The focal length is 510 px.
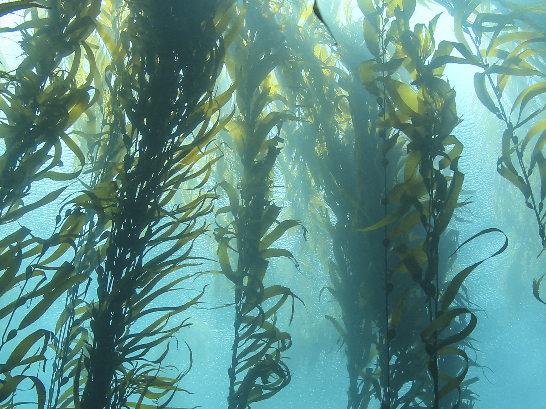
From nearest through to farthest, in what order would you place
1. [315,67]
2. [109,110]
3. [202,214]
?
[202,214] → [109,110] → [315,67]

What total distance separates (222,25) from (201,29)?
0.13 metres

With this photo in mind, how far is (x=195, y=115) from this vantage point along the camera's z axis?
271cm

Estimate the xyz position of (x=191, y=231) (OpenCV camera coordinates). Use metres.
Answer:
(-0.39, 0.15, 2.53)

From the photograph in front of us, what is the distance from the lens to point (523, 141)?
310 cm

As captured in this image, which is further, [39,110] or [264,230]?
[264,230]

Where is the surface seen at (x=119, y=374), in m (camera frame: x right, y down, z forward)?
(-0.72, 0.82, 2.38)

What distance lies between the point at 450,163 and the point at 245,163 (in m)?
1.53

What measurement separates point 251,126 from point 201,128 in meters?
0.71

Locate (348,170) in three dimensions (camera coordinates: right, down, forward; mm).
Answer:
(730, -295, 4789)

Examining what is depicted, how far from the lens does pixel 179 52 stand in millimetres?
2762

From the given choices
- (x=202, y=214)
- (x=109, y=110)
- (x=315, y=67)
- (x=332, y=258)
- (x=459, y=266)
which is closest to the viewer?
(x=202, y=214)

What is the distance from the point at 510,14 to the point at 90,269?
326 centimetres

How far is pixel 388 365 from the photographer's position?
218cm

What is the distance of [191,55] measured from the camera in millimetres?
2742

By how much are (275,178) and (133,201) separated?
5.37 m

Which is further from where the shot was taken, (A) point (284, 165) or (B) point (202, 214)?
(A) point (284, 165)

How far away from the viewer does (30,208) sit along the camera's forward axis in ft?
9.20

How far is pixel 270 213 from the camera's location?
3.31 m

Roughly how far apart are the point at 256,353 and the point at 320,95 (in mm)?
2675

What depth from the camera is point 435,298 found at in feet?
6.93

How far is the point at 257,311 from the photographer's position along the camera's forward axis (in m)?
3.42

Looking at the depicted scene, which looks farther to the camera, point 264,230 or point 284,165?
point 284,165
